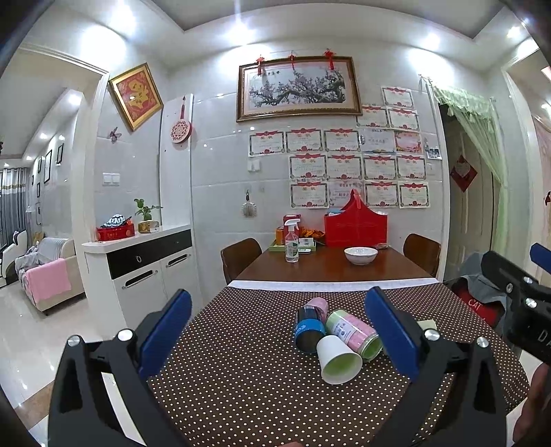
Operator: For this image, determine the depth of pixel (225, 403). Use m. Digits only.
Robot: 0.26
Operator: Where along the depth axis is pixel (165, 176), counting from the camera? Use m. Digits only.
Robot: 1.69
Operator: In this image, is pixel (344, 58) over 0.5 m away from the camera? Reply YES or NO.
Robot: YES
